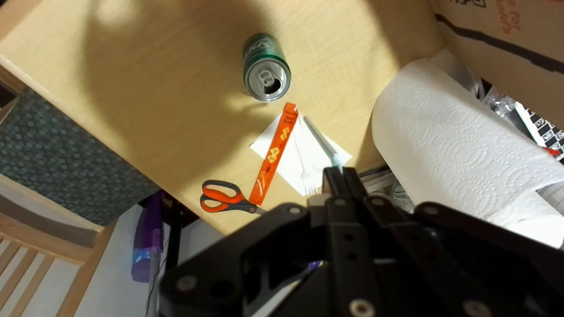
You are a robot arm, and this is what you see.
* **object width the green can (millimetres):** 52
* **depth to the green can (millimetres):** 373
